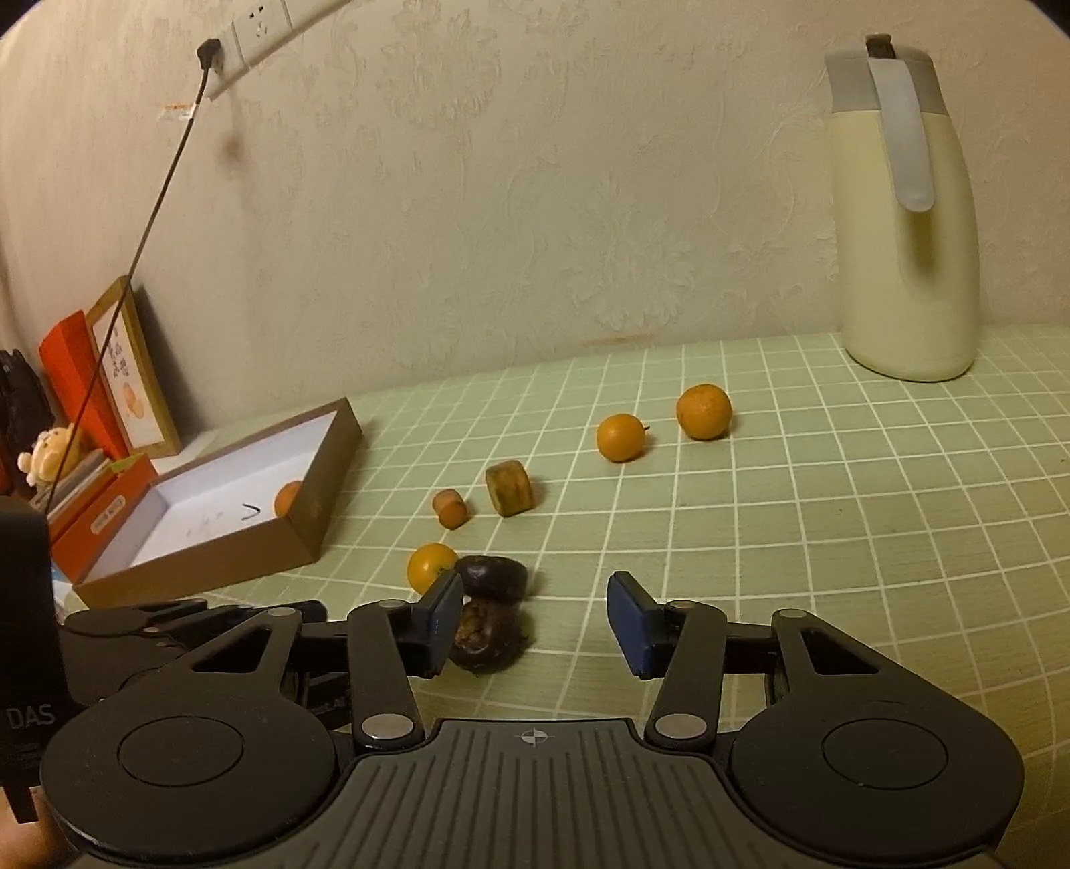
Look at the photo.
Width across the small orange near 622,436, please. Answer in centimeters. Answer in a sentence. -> The small orange near 622,436 measures 3.2 centimeters across.
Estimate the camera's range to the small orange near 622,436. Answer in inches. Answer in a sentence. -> The range from the camera to the small orange near 622,436 is 12.8 inches.
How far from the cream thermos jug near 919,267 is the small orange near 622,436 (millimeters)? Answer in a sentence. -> The small orange near 622,436 and the cream thermos jug near 919,267 sit about 253 millimeters from each other.
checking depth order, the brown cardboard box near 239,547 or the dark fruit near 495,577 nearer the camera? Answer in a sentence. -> The nearer to the camera, of the brown cardboard box near 239,547 and the dark fruit near 495,577, is the dark fruit.
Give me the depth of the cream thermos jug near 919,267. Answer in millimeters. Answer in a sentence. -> The range from the camera to the cream thermos jug near 919,267 is 254 millimeters.
